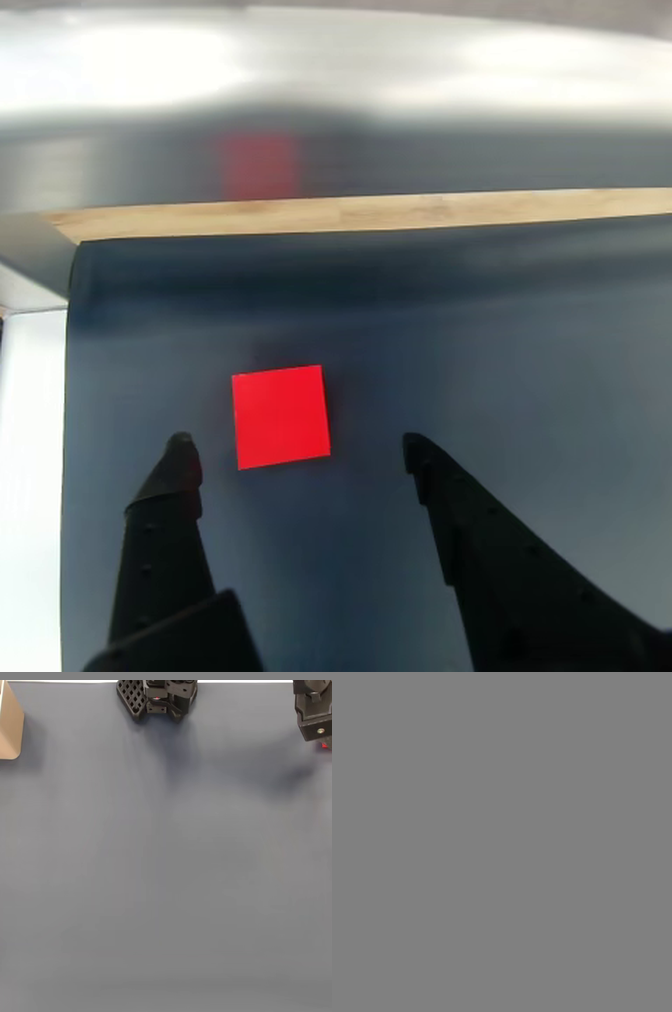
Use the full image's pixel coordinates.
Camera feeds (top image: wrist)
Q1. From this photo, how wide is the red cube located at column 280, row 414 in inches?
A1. 1.2

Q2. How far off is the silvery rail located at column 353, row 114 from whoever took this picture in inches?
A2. 2.9

